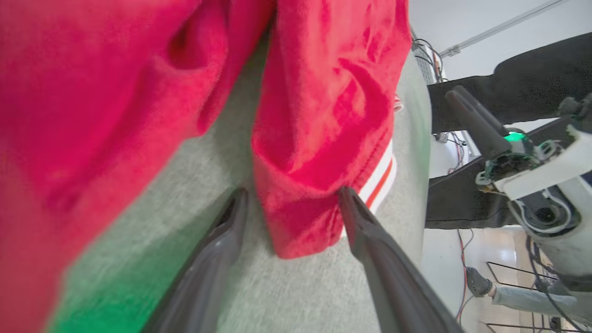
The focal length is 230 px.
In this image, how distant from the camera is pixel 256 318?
0.309 feet

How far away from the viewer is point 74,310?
6.2 centimetres

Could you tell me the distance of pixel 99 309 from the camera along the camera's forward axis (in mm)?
66

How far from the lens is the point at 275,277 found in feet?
0.344

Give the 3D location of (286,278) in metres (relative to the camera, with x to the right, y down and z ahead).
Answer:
(-0.004, 0.056, 0.109)

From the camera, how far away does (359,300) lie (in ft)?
0.459

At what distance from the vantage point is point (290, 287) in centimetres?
10.9

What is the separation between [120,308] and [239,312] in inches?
1.62

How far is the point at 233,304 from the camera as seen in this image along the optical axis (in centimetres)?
8.9

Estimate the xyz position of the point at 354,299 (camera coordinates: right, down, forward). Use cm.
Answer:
(3.7, 8.4, 13.7)

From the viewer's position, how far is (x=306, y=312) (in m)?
0.112

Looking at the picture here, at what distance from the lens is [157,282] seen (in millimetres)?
74

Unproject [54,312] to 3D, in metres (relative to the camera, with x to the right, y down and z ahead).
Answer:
(-0.066, 0.042, 0.058)
